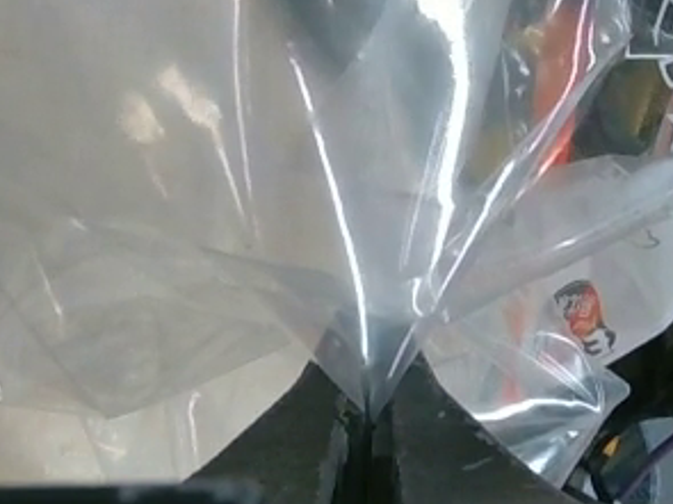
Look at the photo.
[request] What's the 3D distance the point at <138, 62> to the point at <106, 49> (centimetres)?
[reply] 1.2 cm.
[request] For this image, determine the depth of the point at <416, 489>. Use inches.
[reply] 3.1 in.
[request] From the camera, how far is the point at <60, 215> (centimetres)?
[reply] 31.3 cm.
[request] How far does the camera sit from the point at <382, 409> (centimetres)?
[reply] 10.3 cm.
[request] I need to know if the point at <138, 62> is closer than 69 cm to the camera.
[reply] Yes.
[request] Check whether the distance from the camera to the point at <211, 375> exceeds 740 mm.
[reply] No.
